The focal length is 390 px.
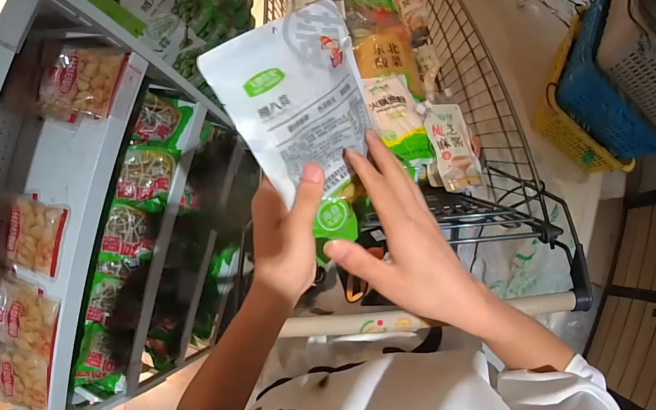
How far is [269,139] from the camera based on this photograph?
28.3 centimetres

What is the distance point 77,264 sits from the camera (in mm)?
572

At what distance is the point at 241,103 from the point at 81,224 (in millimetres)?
485

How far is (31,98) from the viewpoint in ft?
1.754

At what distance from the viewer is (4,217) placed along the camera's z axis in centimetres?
54.3

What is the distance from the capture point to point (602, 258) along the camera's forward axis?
1308 millimetres

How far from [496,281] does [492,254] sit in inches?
4.28

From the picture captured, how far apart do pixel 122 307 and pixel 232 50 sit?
2.503ft

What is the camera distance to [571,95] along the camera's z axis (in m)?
1.062

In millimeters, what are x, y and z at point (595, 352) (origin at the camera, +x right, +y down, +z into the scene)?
(1096, 504, 1197)

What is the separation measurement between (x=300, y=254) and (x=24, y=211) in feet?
1.921

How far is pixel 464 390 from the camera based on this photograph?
273mm

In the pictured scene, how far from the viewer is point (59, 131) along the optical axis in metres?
0.608

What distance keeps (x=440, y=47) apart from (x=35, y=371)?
1151 millimetres

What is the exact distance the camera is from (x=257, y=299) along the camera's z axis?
306mm

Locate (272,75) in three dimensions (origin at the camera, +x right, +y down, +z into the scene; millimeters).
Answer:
(-37, -96, 276)

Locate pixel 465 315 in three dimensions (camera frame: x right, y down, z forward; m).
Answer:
(0.116, 0.085, 0.297)
